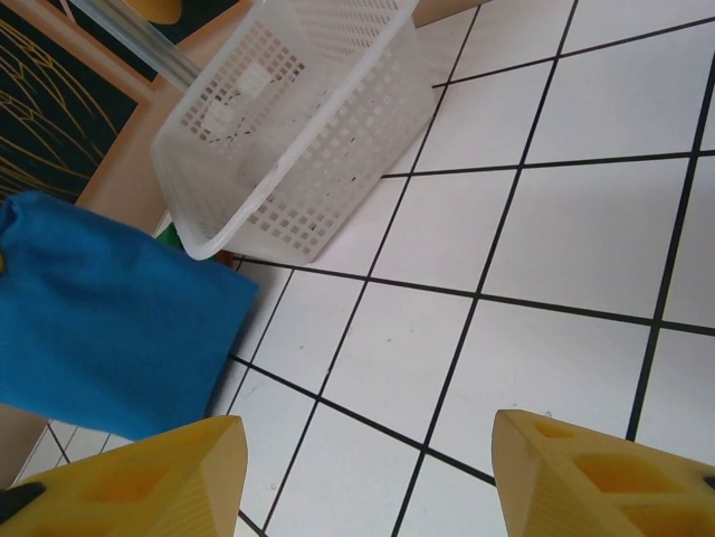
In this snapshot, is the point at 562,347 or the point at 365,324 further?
the point at 365,324

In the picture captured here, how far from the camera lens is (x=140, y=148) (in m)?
0.745

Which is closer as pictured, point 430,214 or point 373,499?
point 373,499

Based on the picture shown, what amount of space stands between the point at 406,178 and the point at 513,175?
0.328ft

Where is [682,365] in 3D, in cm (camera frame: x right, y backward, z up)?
(14.9, -20.1, -4.2)

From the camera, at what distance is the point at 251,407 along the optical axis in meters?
0.375

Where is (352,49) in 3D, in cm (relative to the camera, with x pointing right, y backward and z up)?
(-0.5, -48.8, 24.8)

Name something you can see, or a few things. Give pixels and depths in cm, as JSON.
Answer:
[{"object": "blue cloth", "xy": [101, 324], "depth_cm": 33.2}]

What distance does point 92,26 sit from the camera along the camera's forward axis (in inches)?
26.93

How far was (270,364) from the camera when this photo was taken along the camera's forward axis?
15.15 inches

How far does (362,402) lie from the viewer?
305mm

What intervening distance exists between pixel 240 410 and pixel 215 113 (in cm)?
38.0

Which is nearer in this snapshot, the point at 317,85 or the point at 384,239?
the point at 384,239

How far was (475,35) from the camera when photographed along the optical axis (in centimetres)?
41.1

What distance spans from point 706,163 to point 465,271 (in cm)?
14.3

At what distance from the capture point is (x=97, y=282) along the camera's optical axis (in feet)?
1.086

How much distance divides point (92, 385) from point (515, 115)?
37.9 cm

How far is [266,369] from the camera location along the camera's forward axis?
0.386m
